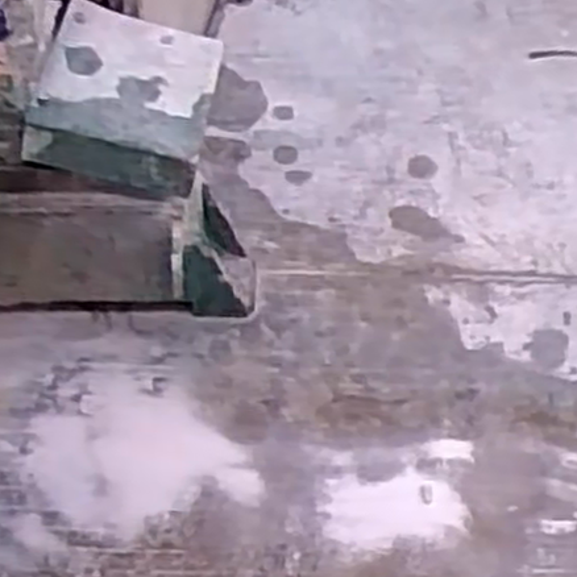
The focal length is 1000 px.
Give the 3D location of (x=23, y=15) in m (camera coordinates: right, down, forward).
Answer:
(-0.354, -0.365, 1.379)

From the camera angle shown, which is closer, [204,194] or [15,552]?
[15,552]

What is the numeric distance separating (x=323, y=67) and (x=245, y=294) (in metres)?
0.574

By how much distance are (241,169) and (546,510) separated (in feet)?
2.551

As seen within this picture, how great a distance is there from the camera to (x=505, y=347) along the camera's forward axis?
1533mm

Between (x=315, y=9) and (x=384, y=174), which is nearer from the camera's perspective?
(x=384, y=174)

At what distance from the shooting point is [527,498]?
1393 millimetres

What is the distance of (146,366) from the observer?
1499mm

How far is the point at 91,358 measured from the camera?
1511mm

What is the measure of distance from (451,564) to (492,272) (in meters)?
0.514

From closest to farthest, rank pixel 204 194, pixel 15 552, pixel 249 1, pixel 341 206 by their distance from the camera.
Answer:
pixel 15 552, pixel 204 194, pixel 341 206, pixel 249 1

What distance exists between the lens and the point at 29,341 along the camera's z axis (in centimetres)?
154.0

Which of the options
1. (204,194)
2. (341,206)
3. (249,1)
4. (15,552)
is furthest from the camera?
(249,1)

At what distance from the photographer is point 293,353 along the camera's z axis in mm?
1530

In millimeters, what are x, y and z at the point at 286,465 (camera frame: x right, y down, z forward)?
(-3, 253, 1413)

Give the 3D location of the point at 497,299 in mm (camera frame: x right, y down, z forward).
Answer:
(336, 18, 1591)

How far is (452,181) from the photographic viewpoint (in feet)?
5.725

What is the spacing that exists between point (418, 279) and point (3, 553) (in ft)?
2.465

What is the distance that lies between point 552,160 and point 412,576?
83.1cm

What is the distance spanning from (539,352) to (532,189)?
0.347m

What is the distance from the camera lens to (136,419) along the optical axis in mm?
1441

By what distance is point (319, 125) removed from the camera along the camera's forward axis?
184.3cm

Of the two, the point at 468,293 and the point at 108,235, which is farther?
the point at 468,293
